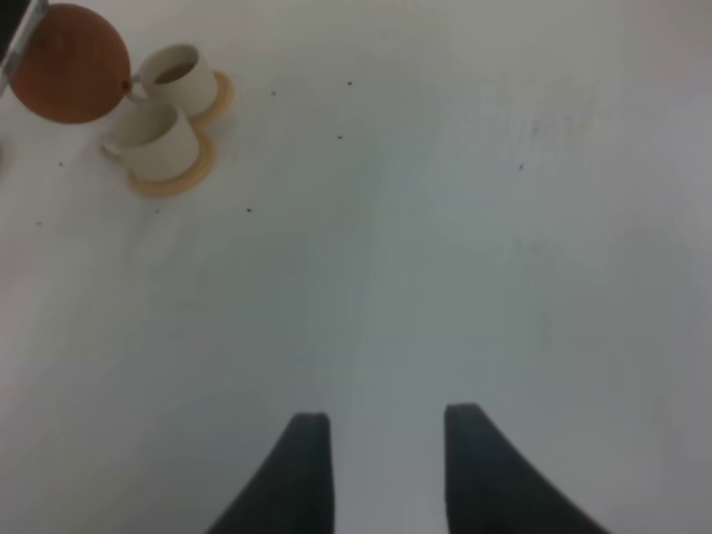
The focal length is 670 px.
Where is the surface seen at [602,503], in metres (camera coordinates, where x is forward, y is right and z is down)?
(0.296, 0.109, 0.102)

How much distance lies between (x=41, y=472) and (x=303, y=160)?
0.847 ft

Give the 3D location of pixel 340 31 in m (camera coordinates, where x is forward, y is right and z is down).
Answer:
(0.579, -0.011, -0.206)

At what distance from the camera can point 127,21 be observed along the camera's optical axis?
2.204 feet

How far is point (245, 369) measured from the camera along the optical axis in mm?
380

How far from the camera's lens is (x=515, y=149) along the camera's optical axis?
44.4 cm

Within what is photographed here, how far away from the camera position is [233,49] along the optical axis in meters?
0.598

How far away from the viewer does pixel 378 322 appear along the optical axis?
38.1cm

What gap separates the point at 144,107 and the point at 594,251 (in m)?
0.330

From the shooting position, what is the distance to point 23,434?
1.266 ft

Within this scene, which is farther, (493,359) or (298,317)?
(298,317)

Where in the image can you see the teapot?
(69, 61)

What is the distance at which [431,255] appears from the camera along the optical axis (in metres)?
0.403

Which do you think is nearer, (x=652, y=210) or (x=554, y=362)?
(x=554, y=362)

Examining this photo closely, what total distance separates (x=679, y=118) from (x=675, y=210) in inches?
3.16

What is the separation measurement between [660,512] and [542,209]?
18.4cm

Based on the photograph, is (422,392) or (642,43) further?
(642,43)

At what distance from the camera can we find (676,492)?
29.3cm
